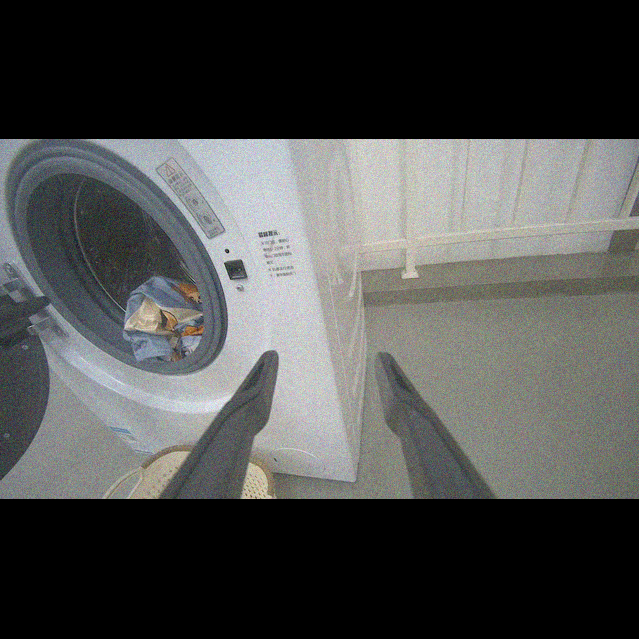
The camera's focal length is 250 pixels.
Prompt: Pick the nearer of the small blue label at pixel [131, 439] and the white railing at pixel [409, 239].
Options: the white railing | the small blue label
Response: the small blue label

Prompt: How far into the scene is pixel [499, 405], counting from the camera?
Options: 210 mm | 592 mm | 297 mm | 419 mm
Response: 592 mm

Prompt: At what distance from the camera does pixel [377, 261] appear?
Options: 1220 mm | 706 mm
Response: 1220 mm

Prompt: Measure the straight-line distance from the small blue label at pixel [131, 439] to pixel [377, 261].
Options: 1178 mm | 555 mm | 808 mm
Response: 1178 mm

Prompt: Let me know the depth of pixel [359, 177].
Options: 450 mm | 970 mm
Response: 970 mm

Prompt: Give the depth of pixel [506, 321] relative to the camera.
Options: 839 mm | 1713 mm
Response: 839 mm

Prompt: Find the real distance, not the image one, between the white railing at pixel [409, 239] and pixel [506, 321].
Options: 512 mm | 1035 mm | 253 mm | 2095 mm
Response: 512 mm

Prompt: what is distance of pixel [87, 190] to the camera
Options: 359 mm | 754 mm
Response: 359 mm

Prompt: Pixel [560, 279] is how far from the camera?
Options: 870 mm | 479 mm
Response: 870 mm

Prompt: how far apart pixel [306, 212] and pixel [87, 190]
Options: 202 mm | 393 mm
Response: 393 mm

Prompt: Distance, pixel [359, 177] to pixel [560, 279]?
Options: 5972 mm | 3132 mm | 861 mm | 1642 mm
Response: 861 mm

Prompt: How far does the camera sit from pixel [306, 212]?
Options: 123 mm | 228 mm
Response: 228 mm

